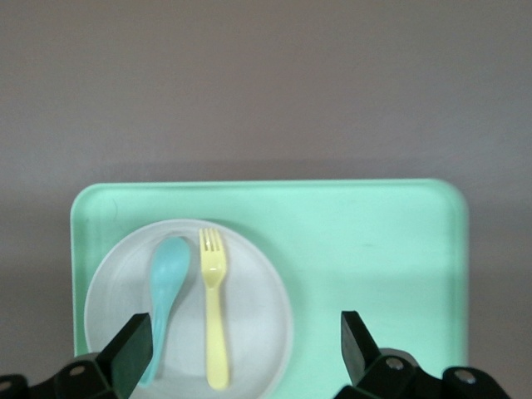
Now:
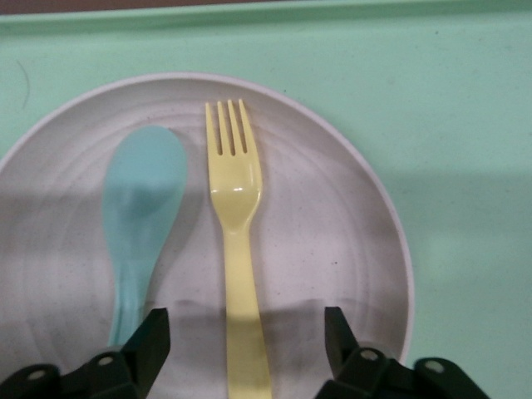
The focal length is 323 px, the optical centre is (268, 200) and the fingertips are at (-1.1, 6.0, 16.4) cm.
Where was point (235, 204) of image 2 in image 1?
[212, 276]
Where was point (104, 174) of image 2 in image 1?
[150, 257]
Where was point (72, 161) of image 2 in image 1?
[136, 250]
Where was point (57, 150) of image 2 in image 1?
[130, 246]
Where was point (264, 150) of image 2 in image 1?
[227, 249]
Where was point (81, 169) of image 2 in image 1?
[140, 254]
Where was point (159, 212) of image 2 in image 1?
[176, 277]
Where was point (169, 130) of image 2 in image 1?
[183, 238]
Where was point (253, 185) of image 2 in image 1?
[221, 267]
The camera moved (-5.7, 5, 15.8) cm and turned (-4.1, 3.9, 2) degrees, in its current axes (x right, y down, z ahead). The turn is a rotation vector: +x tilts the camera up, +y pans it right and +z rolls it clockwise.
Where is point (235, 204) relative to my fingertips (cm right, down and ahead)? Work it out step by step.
Match in image 1: (212, 276)
Lens distortion: small
Corrected for the turn = (212, 276) rotated by (4.1, -3.9, -2) degrees = (192, 255)
Shift in y = 255 − 204 = 51 px
Pixels from centre = 255 − 200 = 55 px
Depth = (focal length × move down − pixels from centre × move ahead) ÷ shift = (323 × 5 − 55 × 15.8) ÷ 51 = (1615 − 869) ÷ 51 = 746 ÷ 51 = 14.6 cm
Right of the camera = (x − centre x) × depth ÷ focal length = (235 − 268) × 14.6 ÷ 323 = -1.5 cm
Down from the camera = (y − centre y) × depth ÷ focal length = (204 − 200) × 14.6 ÷ 323 = 0.2 cm
From the fingertips = (right, down, depth) − fingertips = (-1.5, 0.2, 14.6) − (-1.1, 6.0, 16.4) = (-0.4, -5.8, -1.8) cm
Between the fingers? no
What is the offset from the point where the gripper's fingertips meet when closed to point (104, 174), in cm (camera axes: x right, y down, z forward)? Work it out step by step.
Match in image 1: (150, 257)
Lens distortion: small
Corrected for the turn = (150, 257) rotated by (4.1, -3.9, -2) degrees = (128, 239)
Shift in y = 239 − 174 = 65 px
Pixels from centre = 239 − 200 = 39 px
Depth = (focal length × move down − pixels from centre × move ahead) ÷ shift = (323 × 5 − 39 × 15.8) ÷ 65 = (1615 − 616.2) ÷ 65 = 998.8 ÷ 65 = 15.4 cm
Right of the camera = (x − centre x) × depth ÷ focal length = (104 − 268) × 15.4 ÷ 323 = -7.8 cm
Down from the camera = (y − centre y) × depth ÷ focal length = (174 − 200) × 15.4 ÷ 323 = -1.2 cm
From the fingertips = (right, down, depth) − fingertips = (-7.8, -1.2, 15.4) − (-1.1, 6.0, 16.4) = (-6.7, -7.2, -1.0) cm
Between the fingers? no
